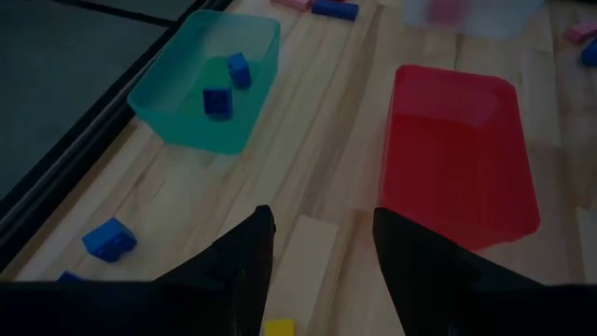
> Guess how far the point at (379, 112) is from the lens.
I'd say 0.391 m.
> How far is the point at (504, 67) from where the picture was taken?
0.435 m, roughly.
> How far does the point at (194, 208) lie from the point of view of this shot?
About 0.323 m.
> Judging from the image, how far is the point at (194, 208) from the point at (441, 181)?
Looks like 0.273 m.
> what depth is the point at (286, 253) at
It's 0.296 m away.
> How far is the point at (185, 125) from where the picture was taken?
Somewhere near 0.318 m.
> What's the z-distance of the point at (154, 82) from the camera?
I'd estimate 0.354 m.
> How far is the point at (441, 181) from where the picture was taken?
It's 0.336 m away.
